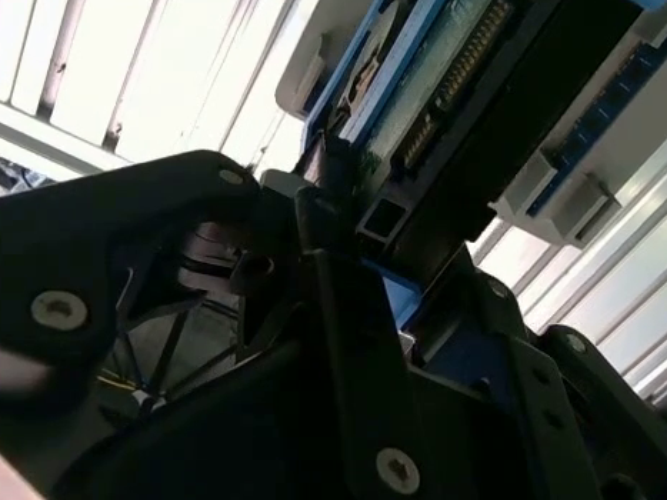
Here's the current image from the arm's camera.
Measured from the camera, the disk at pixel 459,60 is 11cm away.
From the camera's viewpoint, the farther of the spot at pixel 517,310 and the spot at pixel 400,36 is the spot at pixel 400,36.
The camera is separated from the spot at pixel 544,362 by 10cm.
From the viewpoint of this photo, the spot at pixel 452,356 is 11cm away.
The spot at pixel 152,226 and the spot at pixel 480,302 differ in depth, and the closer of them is the spot at pixel 152,226.
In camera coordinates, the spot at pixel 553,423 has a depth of 9cm.
